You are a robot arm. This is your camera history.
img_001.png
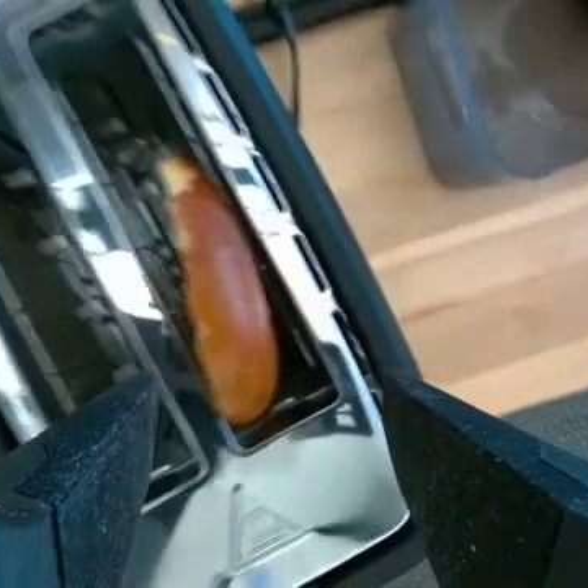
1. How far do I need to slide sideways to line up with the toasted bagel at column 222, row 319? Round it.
left: 0.01 meters
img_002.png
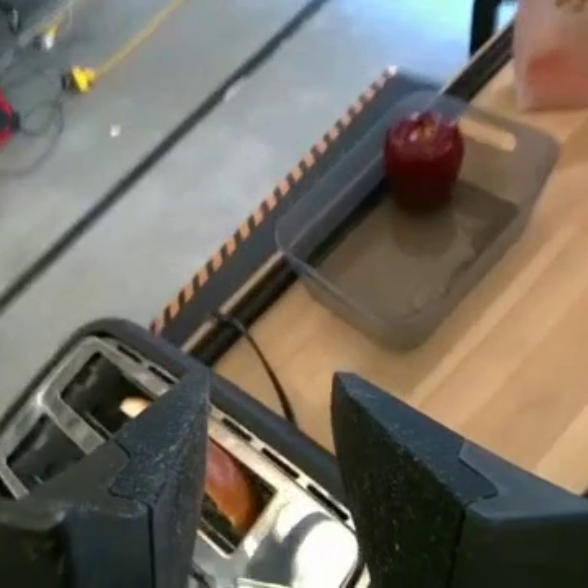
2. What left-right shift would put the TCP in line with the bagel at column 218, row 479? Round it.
left: 0.01 meters
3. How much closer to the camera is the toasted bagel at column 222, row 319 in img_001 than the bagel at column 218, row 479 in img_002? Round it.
0.09 meters
